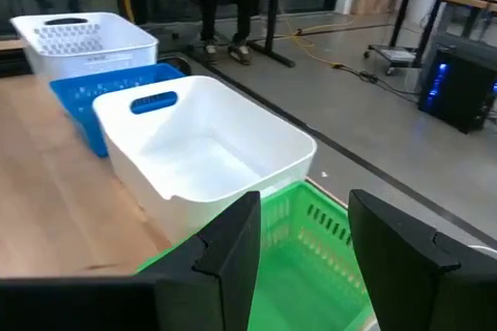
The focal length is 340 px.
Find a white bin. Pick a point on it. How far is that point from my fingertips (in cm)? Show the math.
Where the fingertips would meet: pixel (310, 202), depth ≈ 10.9 cm
White bin: pixel (203, 150), depth ≈ 41.1 cm
Forward = object depth - fingertip depth = 41.1 - 10.9 = 30.2 cm
Right of the fingertips ≈ -10.2 cm
Down from the fingertips ≈ -1.2 cm
Straight-line distance = √(forward² + right² + down²) = √(30.2² + (-10.2)² + (-1.2)²) = 31.9 cm
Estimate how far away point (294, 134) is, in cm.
32.4
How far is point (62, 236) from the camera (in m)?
0.288
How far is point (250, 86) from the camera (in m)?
2.734
